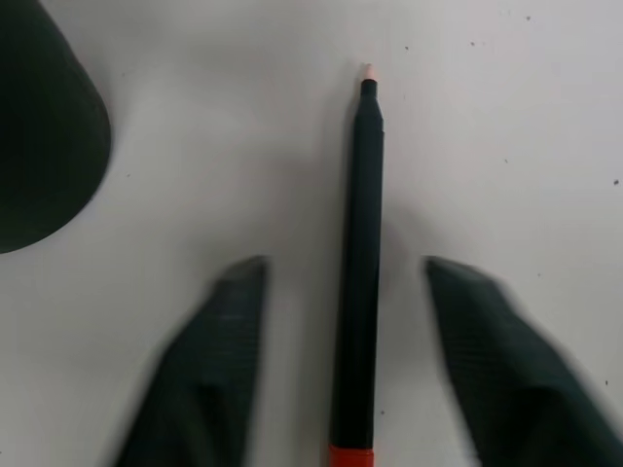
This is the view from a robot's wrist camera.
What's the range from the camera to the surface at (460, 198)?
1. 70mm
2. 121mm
2
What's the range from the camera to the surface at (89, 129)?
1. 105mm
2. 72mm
1
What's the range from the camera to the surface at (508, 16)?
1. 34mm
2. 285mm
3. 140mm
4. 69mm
3
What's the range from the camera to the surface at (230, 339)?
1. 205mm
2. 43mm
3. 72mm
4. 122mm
3
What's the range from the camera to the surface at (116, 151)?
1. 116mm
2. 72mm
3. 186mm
1
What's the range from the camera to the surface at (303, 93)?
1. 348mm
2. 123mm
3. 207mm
2
